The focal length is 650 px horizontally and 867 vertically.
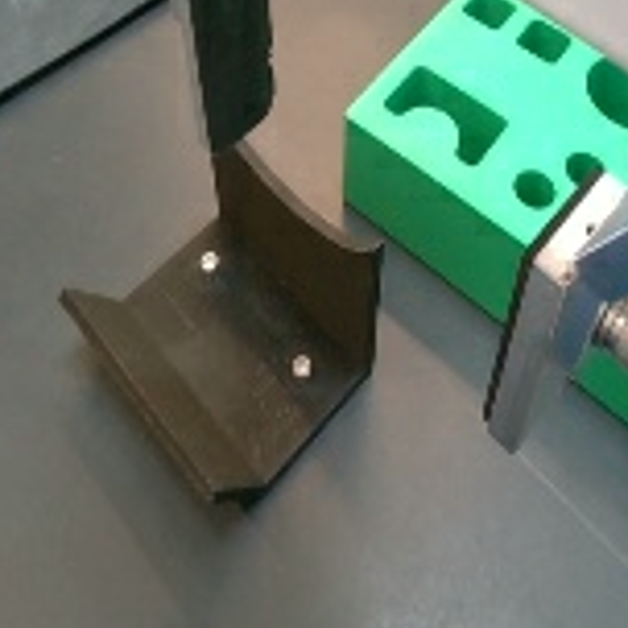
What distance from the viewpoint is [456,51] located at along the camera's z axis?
39.0 cm

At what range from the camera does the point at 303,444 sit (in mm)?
317

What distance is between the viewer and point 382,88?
1.226 ft

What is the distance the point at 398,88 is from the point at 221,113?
22.5 centimetres

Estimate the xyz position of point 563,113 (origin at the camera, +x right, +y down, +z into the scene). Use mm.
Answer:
(140, -84, 362)

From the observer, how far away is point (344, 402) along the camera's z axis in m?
0.33

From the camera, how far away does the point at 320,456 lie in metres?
0.32

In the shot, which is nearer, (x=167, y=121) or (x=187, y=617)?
(x=187, y=617)

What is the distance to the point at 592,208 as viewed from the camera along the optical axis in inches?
4.61

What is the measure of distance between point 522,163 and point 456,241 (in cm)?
4.6

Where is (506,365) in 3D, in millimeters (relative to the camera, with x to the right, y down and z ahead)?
(40, 8, 134)

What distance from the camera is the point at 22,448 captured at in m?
0.33

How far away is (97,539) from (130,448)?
0.04 metres

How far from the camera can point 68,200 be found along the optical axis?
1.330 ft

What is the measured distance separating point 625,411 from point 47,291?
318 millimetres

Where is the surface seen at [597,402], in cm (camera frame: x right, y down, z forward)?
(14.9, 3.5, 33.2)

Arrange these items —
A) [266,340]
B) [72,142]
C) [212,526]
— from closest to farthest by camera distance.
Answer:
[212,526] < [266,340] < [72,142]

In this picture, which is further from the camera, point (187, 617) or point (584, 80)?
point (584, 80)

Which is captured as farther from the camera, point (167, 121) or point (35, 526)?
point (167, 121)

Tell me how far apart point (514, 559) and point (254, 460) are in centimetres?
12.8

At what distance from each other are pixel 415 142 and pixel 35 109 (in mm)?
263

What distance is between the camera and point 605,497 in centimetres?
30.6

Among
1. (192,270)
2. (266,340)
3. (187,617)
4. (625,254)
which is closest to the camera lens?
(625,254)
